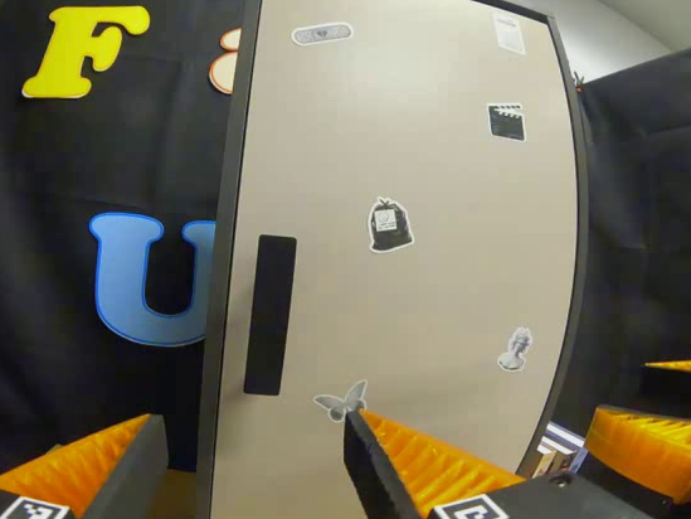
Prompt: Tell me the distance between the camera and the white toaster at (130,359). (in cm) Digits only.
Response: No white toaster in this image

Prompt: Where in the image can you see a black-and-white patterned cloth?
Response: No black-and-white patterned cloth in view

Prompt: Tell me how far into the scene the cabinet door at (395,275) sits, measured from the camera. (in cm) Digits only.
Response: 35.7

